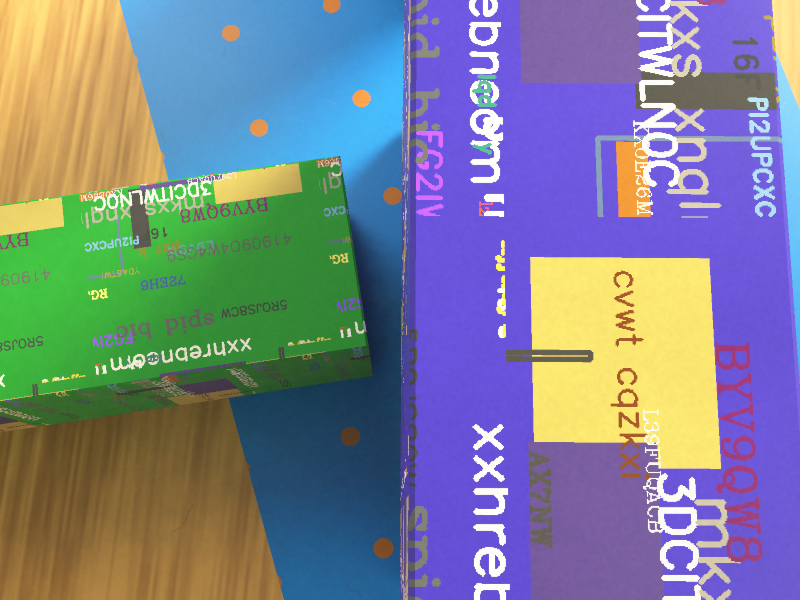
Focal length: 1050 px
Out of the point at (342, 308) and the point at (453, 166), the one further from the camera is the point at (342, 308).
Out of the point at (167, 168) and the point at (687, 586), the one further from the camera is the point at (167, 168).
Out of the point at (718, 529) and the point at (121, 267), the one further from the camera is the point at (121, 267).
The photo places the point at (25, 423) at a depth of 411 mm.
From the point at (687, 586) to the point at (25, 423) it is 335 mm.
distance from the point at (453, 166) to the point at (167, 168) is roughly 327 mm
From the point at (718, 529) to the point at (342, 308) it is 239 mm.
